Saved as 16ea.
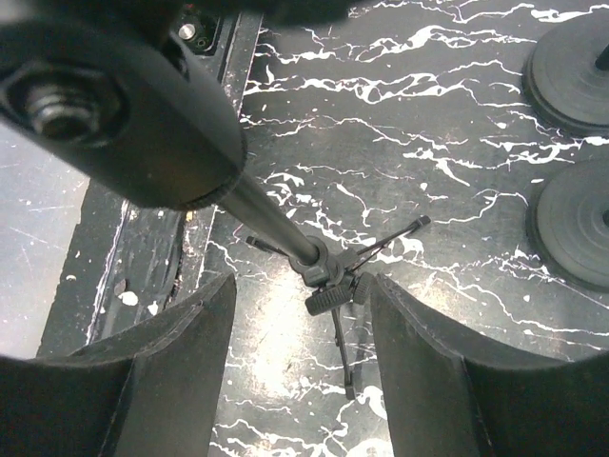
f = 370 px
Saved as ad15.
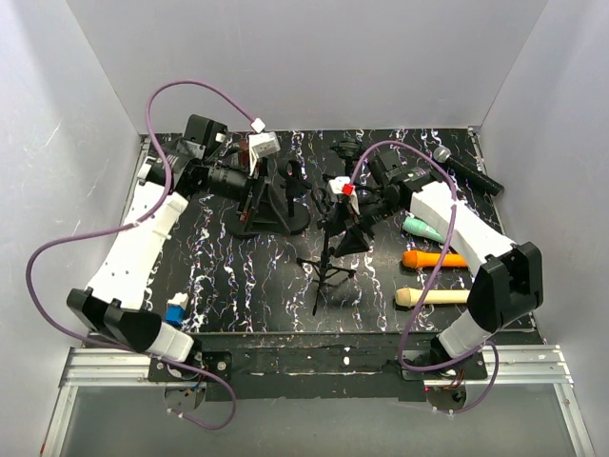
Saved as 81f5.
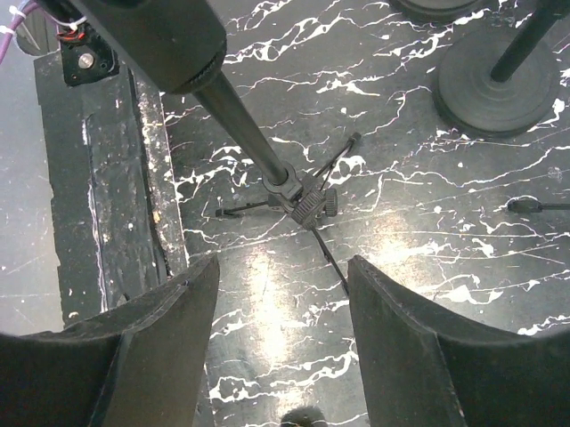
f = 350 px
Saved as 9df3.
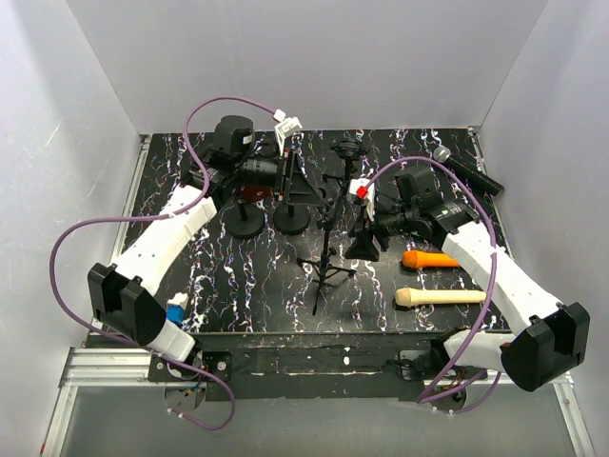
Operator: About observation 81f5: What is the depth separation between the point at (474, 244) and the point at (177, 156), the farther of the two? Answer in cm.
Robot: 6.7
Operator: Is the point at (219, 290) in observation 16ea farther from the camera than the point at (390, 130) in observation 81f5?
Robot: nope
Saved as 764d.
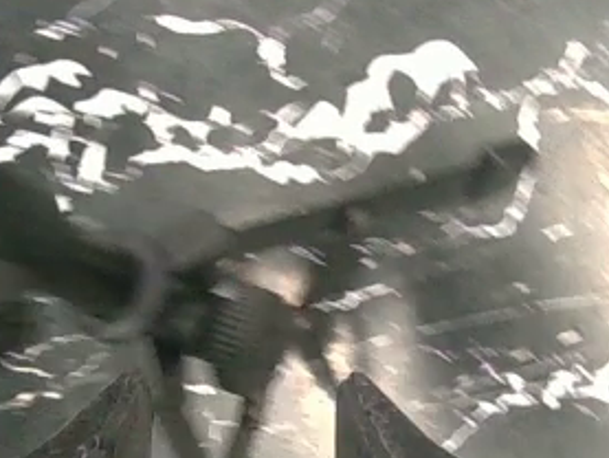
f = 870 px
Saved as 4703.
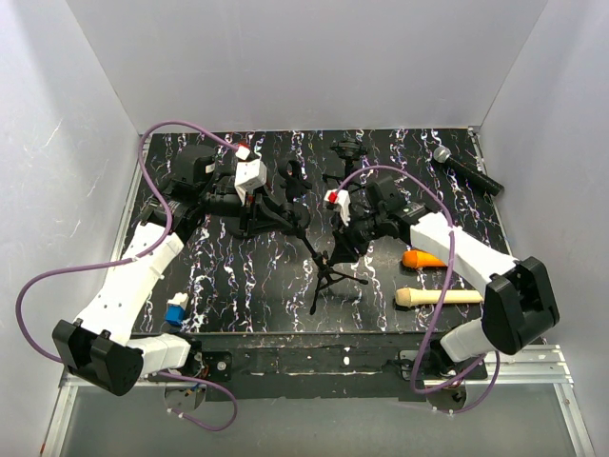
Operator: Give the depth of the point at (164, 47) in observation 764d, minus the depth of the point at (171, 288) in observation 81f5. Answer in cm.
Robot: 18.0
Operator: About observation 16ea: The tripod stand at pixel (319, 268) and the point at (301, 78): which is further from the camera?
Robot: point at (301, 78)
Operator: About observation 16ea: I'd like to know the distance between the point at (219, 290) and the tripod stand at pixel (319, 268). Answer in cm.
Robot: 6.1
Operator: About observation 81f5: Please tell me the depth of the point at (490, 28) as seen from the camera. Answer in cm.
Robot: 33.2
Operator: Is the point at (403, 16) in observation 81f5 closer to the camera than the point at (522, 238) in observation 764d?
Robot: nope
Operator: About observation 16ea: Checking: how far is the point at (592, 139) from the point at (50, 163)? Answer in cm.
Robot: 55.7
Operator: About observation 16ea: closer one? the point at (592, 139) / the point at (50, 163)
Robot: point at (592, 139)
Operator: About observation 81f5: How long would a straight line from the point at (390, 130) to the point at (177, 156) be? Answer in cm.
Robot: 22.9
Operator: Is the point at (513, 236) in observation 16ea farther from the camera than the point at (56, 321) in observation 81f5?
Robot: nope
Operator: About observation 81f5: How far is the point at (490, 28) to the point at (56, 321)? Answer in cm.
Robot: 54.5
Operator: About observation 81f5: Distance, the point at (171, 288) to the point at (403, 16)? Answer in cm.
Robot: 38.4
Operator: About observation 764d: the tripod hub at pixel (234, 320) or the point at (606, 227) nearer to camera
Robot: tripod hub at pixel (234, 320)
